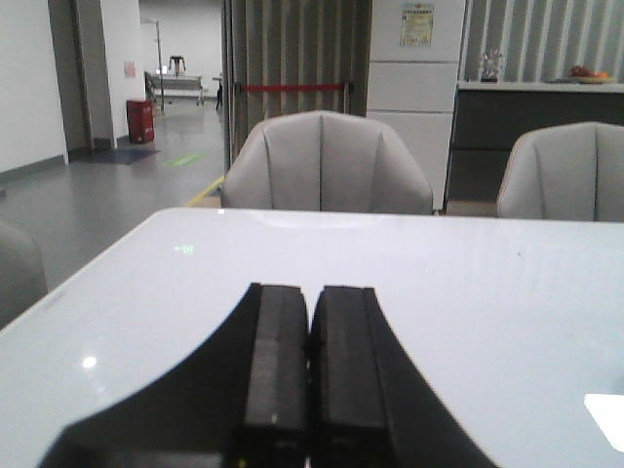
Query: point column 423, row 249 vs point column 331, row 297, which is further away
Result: Point column 423, row 249.
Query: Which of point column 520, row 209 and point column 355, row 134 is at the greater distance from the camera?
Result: Point column 355, row 134.
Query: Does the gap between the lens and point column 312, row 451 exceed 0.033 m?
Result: Yes.
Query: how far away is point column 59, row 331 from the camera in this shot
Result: 0.505 m.
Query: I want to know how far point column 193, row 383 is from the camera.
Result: 0.078 m.
